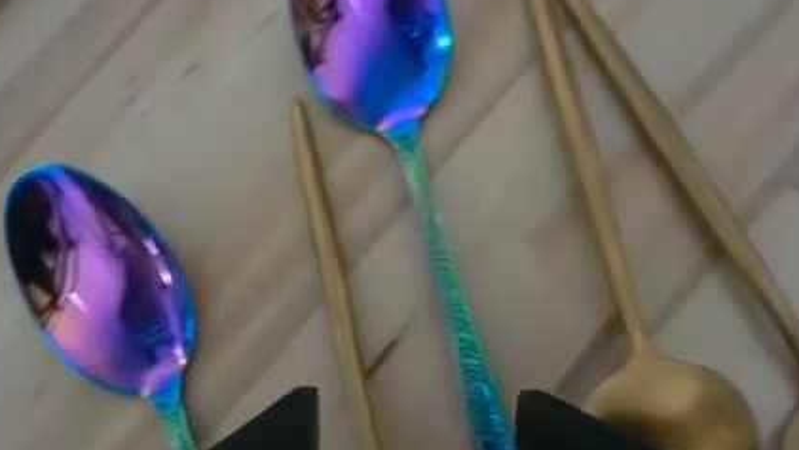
Looking at the image, how far left or right of the fingertips is the gold handle located at (x=336, y=331)? Report lengths in mm.

Left: 19 mm.

Give the along-axis distance from the fingertip plane to the gold handle located at (x=336, y=331). Report lengths in mm.

About 48 mm.

